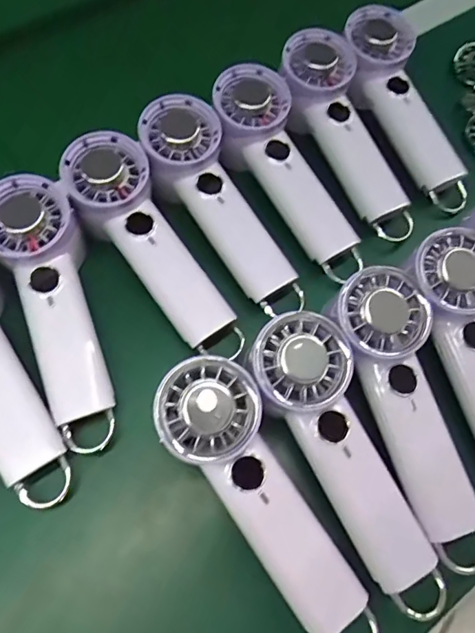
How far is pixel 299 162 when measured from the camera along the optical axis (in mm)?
390

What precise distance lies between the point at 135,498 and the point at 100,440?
0.151 feet

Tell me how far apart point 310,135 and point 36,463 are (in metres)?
0.333

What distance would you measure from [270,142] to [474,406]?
253 millimetres

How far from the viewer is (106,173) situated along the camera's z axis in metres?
0.346

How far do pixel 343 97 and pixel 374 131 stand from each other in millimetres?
43

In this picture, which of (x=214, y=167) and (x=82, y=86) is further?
(x=82, y=86)

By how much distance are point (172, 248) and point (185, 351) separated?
7.7 cm

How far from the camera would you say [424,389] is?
1.024ft

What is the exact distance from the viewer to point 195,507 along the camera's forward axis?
0.321 m

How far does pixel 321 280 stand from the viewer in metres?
0.383

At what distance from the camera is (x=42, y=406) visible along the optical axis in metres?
0.319

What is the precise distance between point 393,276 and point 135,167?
0.666ft

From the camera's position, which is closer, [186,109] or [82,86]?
[186,109]

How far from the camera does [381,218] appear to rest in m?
0.397

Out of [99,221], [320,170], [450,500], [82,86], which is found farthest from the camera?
[82,86]

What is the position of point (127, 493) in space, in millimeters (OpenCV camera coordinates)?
(-74, 119, 324)

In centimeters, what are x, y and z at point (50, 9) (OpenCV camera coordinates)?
(-23.2, -38.2, 60.1)

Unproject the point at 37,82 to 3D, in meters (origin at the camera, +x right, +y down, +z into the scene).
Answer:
(-0.270, -0.315, 0.651)

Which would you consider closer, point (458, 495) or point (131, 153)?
point (458, 495)

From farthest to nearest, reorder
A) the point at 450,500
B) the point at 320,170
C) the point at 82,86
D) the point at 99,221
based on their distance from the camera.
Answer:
the point at 82,86
the point at 320,170
the point at 99,221
the point at 450,500

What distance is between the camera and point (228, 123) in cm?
37.7

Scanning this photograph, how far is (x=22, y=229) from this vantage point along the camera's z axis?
0.327m
